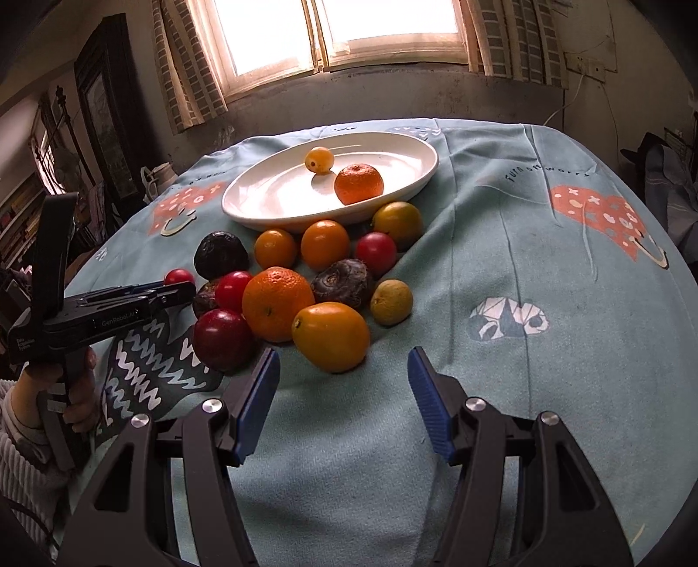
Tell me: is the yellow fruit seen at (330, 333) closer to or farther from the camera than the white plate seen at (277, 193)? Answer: closer
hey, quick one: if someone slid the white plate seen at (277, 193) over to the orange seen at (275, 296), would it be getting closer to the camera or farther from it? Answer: closer
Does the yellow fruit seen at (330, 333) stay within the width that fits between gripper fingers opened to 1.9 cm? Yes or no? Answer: no
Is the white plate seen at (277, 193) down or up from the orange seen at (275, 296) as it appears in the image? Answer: up
